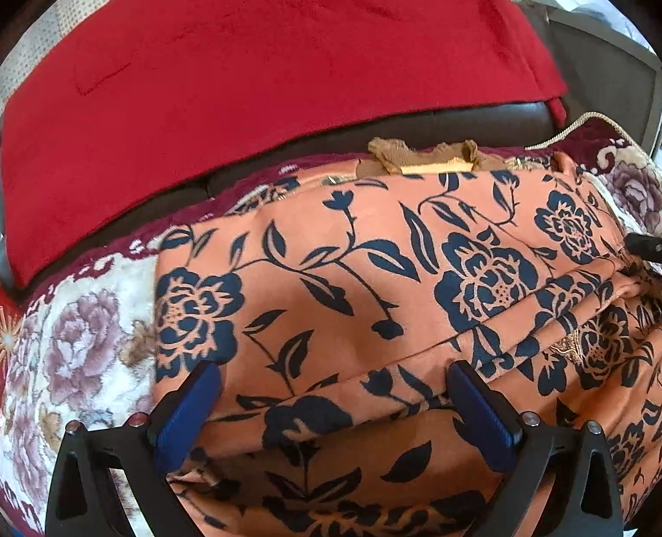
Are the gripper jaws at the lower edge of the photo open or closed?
Open

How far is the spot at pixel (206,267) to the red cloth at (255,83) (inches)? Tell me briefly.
roughly 10.3 inches

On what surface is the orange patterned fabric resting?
A cream and burgundy floral textile

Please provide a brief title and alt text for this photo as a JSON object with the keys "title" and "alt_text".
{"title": "Patterned Fabric Before a Robotic Gripper", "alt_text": "Orange fabric with a dark floral pattern lies on a cream and burgundy flowered textile, with a red cloth behind it and black gripper jaws in the foreground."}

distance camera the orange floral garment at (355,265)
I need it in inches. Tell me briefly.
Maybe 5.5 inches.

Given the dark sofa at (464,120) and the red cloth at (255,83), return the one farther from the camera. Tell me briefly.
The dark sofa lies farther out.

